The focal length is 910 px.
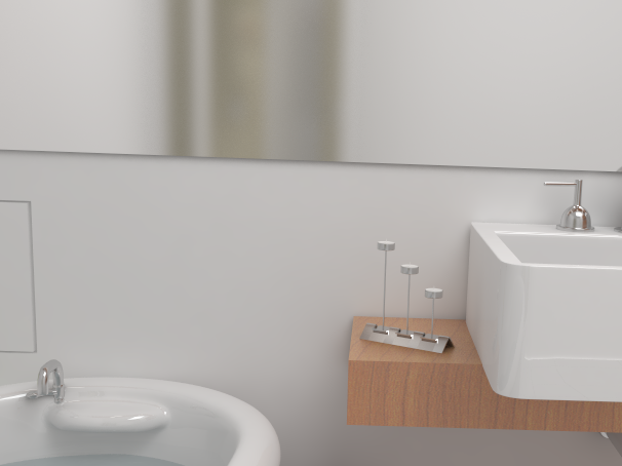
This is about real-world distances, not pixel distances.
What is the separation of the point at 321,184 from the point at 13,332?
748 millimetres

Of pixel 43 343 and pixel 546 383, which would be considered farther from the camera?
pixel 43 343

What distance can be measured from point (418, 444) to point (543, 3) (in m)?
0.99

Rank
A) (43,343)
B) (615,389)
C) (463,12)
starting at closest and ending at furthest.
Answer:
(615,389)
(463,12)
(43,343)

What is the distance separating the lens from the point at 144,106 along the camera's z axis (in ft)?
6.39

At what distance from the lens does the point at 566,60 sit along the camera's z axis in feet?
6.14

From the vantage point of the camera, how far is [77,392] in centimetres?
193

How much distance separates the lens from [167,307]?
2013 mm

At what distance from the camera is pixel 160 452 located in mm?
1895

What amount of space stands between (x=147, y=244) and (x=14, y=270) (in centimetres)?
29

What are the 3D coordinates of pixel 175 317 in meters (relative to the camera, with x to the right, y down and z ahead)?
(-0.30, 0.19, 2.02)

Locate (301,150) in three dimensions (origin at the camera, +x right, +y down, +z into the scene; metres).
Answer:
(-0.02, -0.17, 1.94)

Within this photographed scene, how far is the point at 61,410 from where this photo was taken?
1880 millimetres

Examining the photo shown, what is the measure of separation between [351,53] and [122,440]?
93 cm

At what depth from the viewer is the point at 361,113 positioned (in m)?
1.92

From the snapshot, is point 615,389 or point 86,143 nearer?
point 615,389

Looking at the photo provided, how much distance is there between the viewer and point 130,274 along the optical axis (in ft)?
6.59

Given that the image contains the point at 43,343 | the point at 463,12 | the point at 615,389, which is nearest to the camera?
the point at 615,389

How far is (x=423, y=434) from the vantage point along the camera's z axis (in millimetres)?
2010

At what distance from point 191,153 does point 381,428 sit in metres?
0.73

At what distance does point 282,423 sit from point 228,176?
1.84ft

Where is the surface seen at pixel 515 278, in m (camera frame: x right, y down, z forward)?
(0.32, 0.07, 1.41)

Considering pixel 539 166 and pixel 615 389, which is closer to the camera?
pixel 615 389
